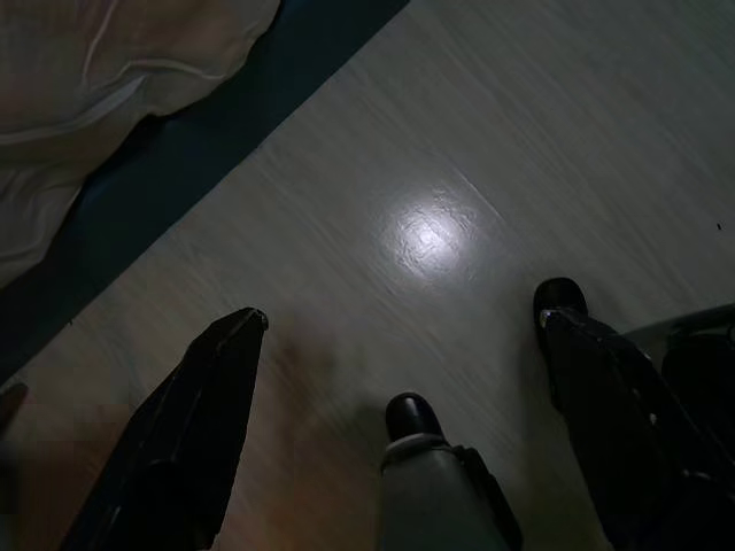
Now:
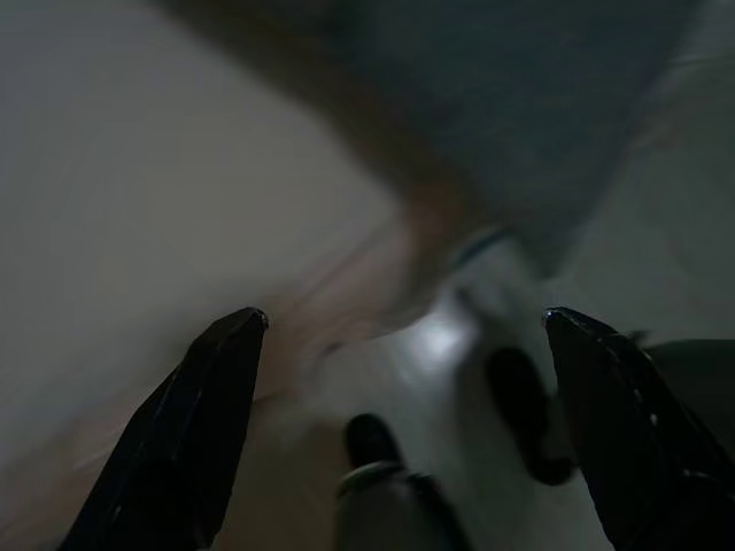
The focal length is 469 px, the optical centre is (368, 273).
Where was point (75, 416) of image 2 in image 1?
out of view
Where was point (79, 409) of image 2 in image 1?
out of view
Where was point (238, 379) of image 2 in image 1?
on the gripper
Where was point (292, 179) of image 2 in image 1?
out of view
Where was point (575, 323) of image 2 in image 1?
on the gripper
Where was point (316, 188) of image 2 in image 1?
out of view
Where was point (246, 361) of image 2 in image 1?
on the gripper
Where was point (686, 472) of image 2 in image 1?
on the gripper
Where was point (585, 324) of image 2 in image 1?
on the gripper
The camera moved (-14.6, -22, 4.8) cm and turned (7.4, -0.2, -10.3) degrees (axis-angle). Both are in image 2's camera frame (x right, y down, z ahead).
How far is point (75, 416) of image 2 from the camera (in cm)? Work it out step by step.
In image 1: out of view, so can't triangulate
Estimated depth ~ 22.4 cm
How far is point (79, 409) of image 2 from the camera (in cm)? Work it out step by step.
In image 1: out of view, so can't triangulate
Estimated depth ~ 22.4 cm
